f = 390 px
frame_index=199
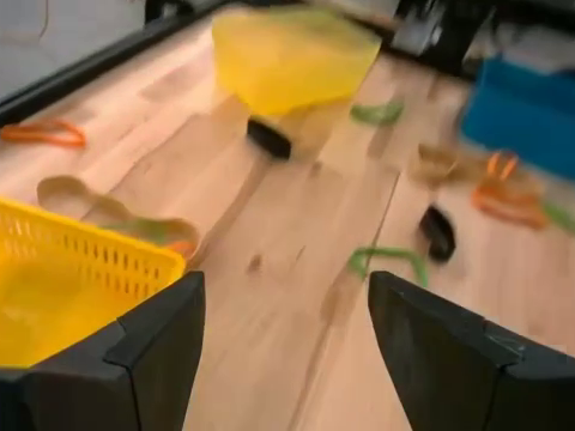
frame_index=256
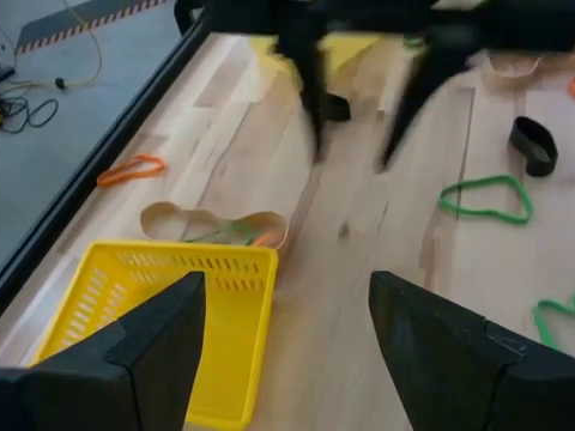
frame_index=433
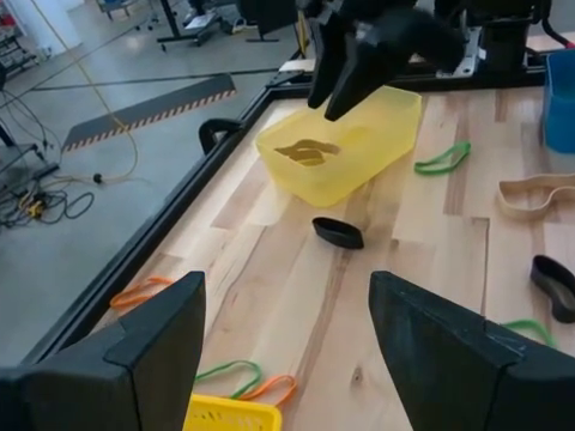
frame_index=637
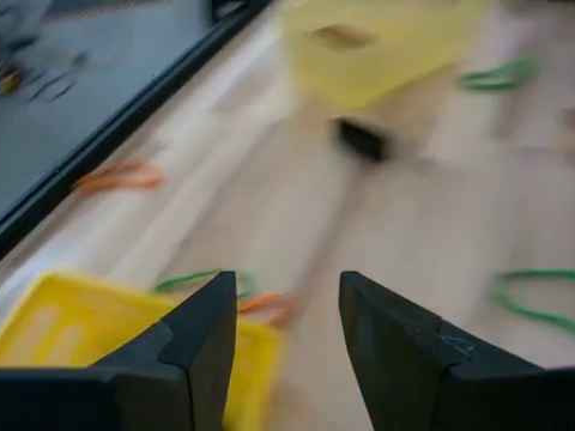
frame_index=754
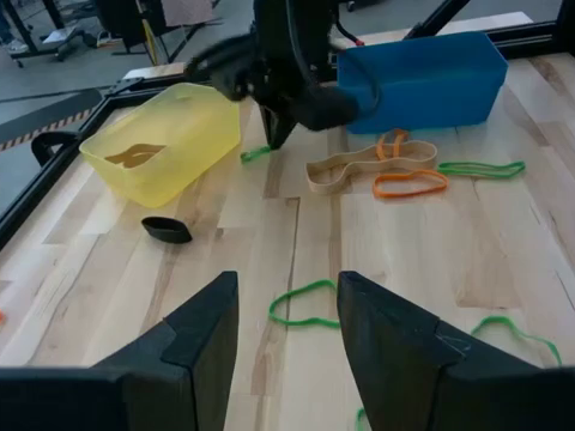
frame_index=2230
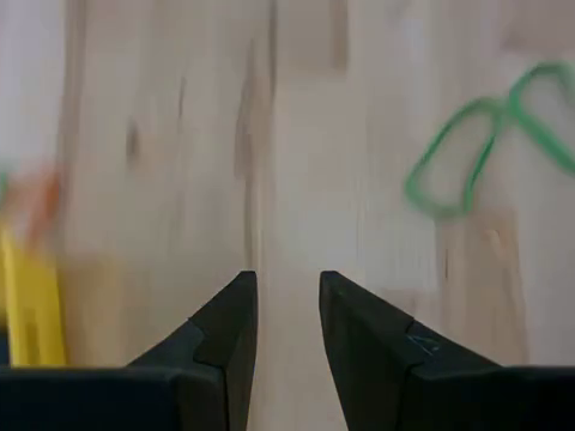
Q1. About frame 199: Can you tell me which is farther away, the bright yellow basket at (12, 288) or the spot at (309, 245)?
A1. the spot at (309, 245)

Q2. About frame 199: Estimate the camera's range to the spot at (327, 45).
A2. around 548 mm

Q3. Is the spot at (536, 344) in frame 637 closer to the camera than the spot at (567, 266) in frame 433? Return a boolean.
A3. true

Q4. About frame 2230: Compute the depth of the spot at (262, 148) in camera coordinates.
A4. around 225 mm

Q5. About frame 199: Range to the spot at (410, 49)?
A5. around 633 mm

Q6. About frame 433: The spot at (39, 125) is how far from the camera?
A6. around 3494 mm

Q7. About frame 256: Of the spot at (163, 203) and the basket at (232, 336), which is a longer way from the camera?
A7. the spot at (163, 203)

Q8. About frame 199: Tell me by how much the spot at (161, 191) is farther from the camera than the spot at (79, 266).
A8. around 93 mm

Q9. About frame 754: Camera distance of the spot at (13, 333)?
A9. around 348 mm

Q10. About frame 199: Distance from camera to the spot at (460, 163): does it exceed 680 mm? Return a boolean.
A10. false

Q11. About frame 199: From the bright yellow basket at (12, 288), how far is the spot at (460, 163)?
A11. around 443 mm

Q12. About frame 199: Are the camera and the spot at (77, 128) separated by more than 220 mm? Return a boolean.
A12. true

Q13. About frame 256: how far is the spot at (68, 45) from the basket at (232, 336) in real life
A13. around 3081 mm

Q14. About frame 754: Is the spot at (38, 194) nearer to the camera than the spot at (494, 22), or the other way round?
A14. the spot at (38, 194)

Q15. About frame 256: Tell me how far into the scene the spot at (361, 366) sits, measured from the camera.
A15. around 266 mm

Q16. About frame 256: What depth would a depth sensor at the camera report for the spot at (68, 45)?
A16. around 2628 mm

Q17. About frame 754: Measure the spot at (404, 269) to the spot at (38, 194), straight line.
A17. around 481 mm

